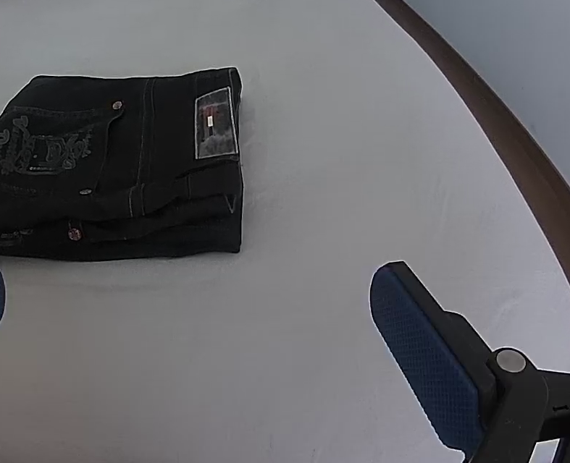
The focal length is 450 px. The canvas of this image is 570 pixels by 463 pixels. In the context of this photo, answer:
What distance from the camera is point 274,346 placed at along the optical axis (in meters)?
0.301

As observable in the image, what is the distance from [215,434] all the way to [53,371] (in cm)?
12.0

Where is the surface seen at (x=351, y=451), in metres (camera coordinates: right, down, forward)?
(0.046, 0.137, 0.252)

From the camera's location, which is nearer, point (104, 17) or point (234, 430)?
point (234, 430)

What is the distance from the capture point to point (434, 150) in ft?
1.462

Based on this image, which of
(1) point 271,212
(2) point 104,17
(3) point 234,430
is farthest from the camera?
(2) point 104,17

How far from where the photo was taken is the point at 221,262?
0.347 metres

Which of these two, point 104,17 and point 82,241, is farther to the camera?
point 104,17

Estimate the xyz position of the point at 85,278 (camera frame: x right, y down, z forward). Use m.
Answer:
(-0.154, 0.041, 0.328)

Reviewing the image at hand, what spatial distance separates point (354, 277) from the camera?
0.342 m

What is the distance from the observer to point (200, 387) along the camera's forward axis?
277 mm

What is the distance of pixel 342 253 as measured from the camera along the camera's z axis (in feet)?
1.175

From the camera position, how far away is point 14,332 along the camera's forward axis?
28.9cm

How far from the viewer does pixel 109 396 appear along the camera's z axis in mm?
267

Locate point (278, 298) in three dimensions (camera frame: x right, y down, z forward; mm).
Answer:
(-4, 49, 328)

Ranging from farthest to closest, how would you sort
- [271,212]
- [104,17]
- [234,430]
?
1. [104,17]
2. [271,212]
3. [234,430]

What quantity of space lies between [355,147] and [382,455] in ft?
0.978

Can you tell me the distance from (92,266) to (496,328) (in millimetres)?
319

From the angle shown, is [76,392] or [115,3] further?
[115,3]

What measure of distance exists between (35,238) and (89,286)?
0.060 metres

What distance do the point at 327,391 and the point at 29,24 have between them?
833mm

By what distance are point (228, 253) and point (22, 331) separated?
0.564 feet

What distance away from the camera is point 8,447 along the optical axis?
231mm
